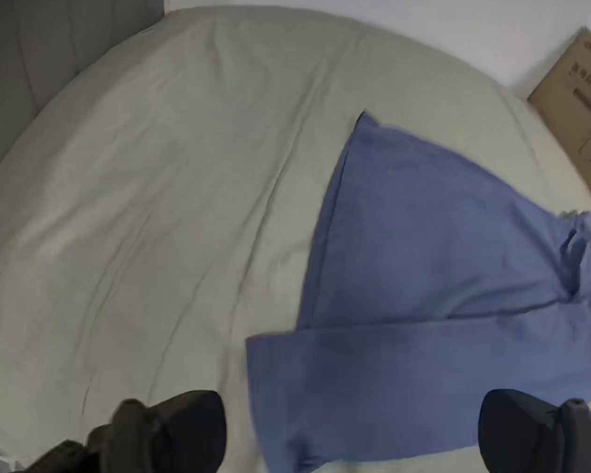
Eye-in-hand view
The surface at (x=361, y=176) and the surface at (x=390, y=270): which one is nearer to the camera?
surface at (x=390, y=270)
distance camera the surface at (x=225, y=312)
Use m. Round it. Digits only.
0.19
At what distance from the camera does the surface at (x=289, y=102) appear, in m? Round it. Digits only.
0.34
